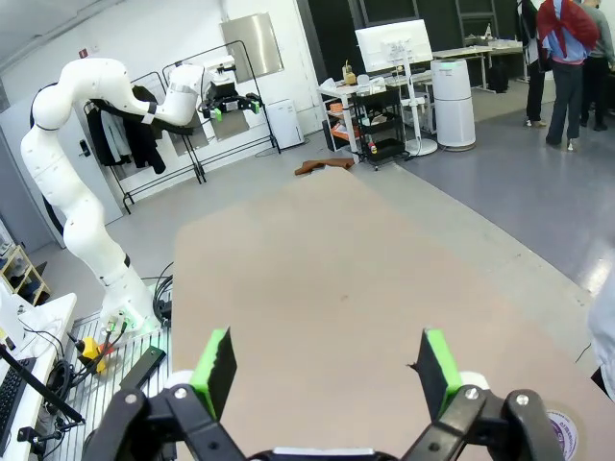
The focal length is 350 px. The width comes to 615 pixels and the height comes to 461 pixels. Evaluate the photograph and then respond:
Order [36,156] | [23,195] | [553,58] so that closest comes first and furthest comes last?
[36,156], [553,58], [23,195]

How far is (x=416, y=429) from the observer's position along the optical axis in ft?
1.280

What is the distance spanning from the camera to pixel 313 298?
65.4 cm

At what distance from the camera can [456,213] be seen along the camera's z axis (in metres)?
2.250

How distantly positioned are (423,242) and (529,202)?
198.8cm

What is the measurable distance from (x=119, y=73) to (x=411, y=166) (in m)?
2.706

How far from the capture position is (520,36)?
2.725 metres

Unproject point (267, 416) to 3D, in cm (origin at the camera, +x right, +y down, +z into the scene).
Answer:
(-6.1, 26.6, 46.4)

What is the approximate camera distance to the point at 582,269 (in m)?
1.495

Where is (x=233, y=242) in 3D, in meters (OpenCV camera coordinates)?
(-0.203, 0.011, 0.910)

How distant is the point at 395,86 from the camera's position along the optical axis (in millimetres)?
2865

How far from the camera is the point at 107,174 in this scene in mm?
3649

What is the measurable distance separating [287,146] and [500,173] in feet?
8.403

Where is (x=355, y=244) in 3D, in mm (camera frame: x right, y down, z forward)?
(104, 13, 762)

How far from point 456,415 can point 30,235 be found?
5.274 metres

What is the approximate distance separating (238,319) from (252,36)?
402.6cm

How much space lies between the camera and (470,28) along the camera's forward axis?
4363 mm

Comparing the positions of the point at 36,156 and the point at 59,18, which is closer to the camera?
the point at 36,156

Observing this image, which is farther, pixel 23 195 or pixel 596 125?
pixel 23 195

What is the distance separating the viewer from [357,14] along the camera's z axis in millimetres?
3724

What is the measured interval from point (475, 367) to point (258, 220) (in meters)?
0.704

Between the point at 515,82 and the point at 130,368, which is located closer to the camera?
the point at 130,368

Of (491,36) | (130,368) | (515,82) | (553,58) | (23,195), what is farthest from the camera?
(515,82)
